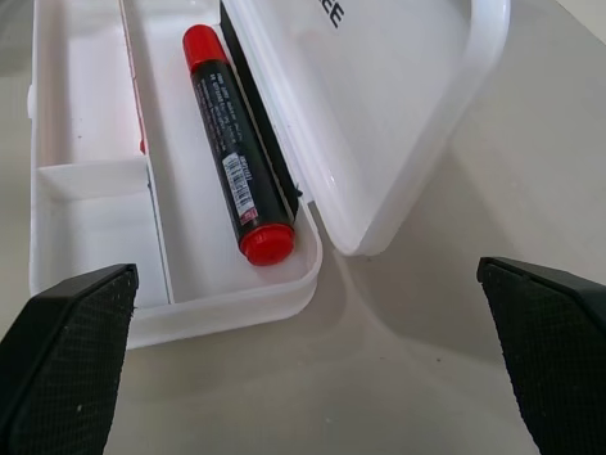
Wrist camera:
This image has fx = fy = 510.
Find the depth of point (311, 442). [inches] 5.5 in
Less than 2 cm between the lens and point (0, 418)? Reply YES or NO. NO
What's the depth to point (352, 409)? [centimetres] 14.8 cm
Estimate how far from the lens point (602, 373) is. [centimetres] 6.9 cm
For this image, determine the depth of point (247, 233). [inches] 6.5 in
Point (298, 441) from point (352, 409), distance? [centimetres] 1.9 cm
